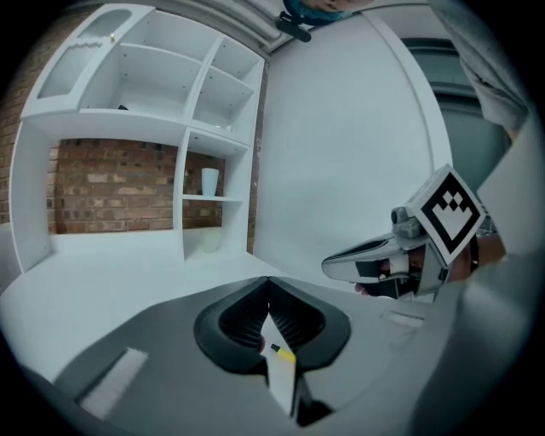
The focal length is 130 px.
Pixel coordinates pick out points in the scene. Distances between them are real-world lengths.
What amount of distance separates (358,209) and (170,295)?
769 mm

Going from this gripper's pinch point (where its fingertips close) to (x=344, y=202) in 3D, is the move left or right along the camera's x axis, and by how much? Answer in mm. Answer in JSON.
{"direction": "right", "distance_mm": 355}

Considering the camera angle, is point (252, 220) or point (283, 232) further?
point (252, 220)

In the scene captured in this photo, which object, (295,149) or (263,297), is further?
(295,149)

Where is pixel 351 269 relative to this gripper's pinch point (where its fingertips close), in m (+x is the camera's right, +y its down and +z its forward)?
(0.081, 0.006, 0.014)

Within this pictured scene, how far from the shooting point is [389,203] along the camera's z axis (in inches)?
17.38

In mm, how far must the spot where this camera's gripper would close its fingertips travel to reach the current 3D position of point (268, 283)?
15

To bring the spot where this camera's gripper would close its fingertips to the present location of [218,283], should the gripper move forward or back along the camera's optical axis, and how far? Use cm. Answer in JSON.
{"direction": "forward", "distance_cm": 23.4}

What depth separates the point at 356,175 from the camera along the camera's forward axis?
53.6 cm

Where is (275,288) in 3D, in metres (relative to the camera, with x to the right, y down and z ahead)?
(0.003, 0.057, 0.094)

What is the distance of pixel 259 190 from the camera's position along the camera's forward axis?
101.8 cm

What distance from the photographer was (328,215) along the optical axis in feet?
2.127

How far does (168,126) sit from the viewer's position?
1.082ft

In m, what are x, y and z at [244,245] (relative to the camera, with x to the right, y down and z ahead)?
(-0.130, 0.145, 0.612)

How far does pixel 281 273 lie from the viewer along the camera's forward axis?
17.34 inches

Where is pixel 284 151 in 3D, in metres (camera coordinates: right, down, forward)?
(0.092, -0.447, 0.823)

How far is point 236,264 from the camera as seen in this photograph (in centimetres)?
48.0

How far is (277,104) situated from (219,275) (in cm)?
120.8

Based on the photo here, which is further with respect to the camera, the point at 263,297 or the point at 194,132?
the point at 194,132

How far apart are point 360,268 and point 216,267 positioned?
453 mm

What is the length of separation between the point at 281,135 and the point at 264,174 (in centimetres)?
31.2

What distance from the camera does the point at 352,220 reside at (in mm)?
564

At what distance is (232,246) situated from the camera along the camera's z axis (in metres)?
0.639

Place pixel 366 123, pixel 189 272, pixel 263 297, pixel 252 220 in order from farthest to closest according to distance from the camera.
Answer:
pixel 252 220
pixel 366 123
pixel 189 272
pixel 263 297

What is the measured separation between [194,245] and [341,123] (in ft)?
3.243

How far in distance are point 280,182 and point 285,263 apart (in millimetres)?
563

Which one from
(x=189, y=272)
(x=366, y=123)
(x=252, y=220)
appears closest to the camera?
(x=189, y=272)
